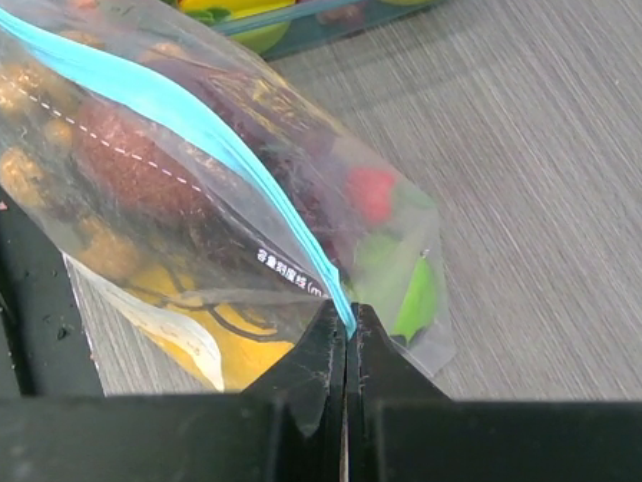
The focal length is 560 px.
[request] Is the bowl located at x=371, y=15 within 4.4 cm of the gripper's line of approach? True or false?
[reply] false
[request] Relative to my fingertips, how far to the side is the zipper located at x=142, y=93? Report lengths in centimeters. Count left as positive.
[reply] 5.8
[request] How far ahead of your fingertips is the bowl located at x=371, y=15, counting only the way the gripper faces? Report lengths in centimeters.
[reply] 32.8
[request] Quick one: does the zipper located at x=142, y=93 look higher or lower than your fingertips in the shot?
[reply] higher
